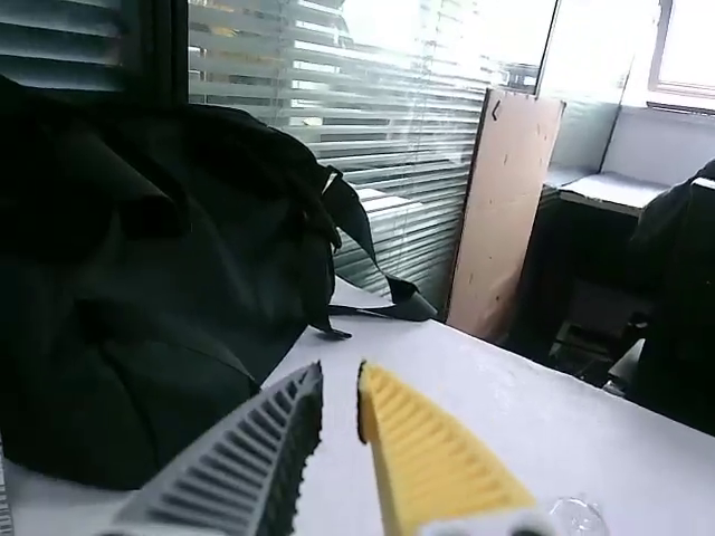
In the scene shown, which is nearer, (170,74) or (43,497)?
(43,497)

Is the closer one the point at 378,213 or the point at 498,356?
the point at 498,356

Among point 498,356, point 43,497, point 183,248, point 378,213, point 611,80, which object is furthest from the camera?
point 611,80

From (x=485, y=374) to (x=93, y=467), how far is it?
333mm

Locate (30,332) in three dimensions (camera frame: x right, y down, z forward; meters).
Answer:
(-0.180, 0.034, 0.277)

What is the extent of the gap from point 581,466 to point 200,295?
0.321 m

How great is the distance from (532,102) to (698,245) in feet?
2.243

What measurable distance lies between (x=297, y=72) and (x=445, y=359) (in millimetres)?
385

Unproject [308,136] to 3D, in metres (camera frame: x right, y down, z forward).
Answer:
(-0.067, -0.176, 0.668)

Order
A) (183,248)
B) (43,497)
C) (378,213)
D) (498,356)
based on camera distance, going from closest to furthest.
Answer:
(43,497), (183,248), (498,356), (378,213)

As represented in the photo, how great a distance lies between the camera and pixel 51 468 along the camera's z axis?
11.93 inches

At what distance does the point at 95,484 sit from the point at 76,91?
0.318 metres

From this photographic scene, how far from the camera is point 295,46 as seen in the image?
0.601 meters

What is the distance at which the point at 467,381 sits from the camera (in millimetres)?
469

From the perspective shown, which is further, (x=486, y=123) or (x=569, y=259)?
(x=569, y=259)

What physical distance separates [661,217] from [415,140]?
0.433 meters

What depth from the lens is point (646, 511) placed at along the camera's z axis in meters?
0.347

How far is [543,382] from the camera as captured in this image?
18.97 inches

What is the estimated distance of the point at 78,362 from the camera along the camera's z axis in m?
0.290

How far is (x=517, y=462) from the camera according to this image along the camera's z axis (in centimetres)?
37.7

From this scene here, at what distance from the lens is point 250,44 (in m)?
0.553

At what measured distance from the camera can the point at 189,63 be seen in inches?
19.73

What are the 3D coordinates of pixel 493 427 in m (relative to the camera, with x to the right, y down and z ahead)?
(0.109, 0.129, 0.412)
